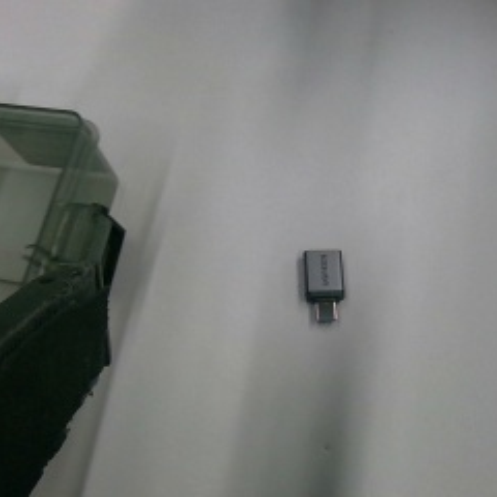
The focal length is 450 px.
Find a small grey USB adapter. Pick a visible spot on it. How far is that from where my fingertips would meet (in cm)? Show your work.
Where the fingertips would meet: at (324, 278), depth ~ 11.4 cm
Small grey USB adapter: at (324, 264), depth ~ 16.8 cm
Forward = object depth - fingertip depth = 16.8 - 11.4 = 5.4 cm
Right of the fingertips ~ 0.5 cm
Down from the fingertips ~ -0.2 cm
Distance = sqrt(forward**2 + right**2 + down**2) = sqrt(5.4**2 + 0.5**2 + (-0.2)**2) = 5.4 cm
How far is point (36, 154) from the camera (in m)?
0.172
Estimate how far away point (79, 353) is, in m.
0.076
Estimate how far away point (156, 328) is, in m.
0.167
